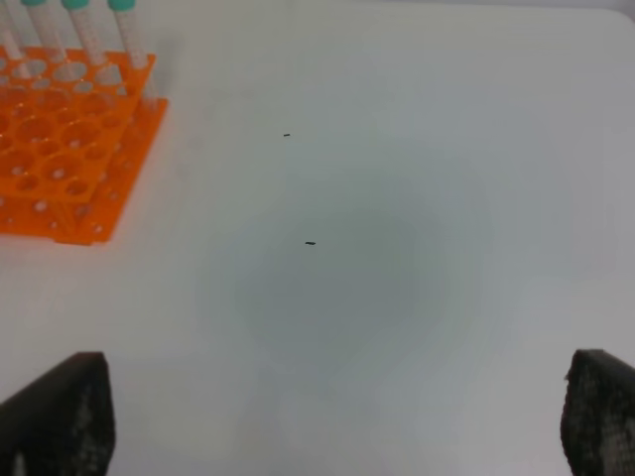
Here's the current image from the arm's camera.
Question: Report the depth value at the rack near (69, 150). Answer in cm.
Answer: It's roughly 45.3 cm from the lens.

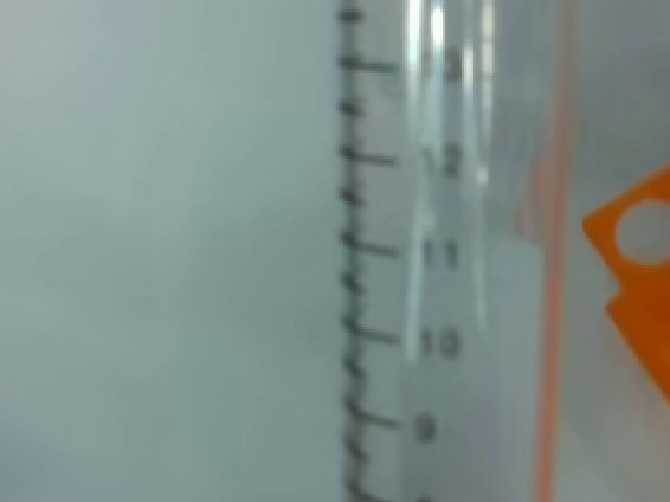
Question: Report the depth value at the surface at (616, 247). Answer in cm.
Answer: It's roughly 31.4 cm from the lens.

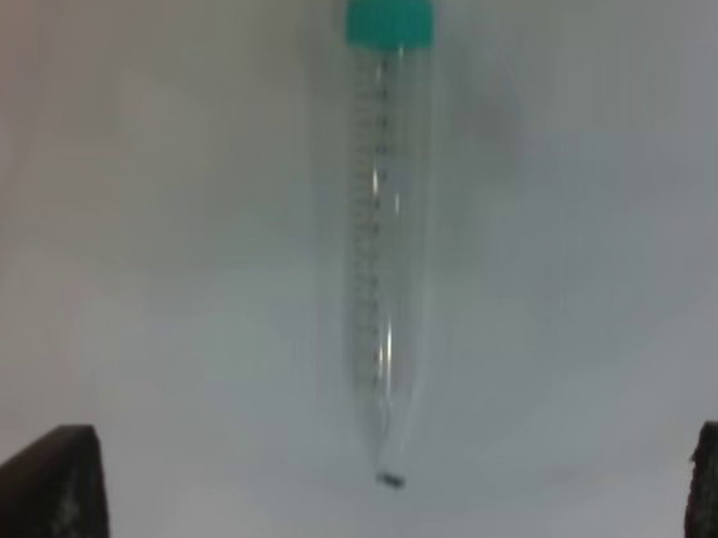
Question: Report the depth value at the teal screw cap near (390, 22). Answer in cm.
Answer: It's roughly 19.7 cm from the lens.

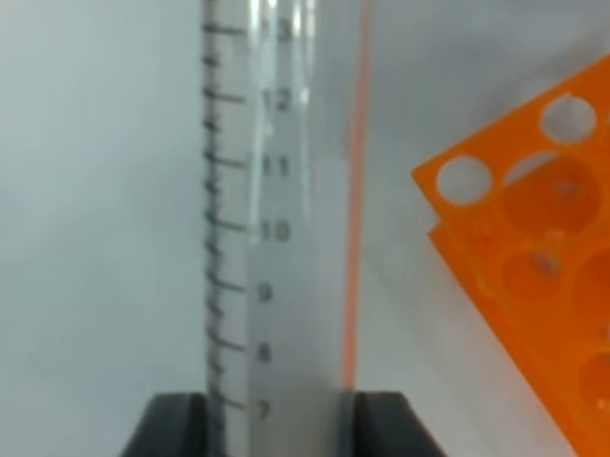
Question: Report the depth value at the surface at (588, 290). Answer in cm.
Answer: It's roughly 30.0 cm from the lens.

